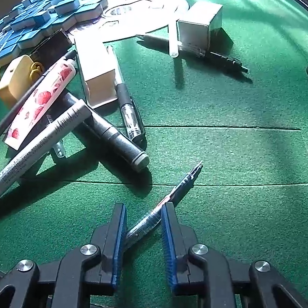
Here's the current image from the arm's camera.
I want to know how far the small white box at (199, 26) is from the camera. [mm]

186

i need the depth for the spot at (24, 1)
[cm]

35.9

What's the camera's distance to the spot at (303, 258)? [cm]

10.1

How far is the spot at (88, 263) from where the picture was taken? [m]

0.068

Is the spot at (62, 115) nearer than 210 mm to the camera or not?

yep

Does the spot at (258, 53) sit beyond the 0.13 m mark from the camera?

yep

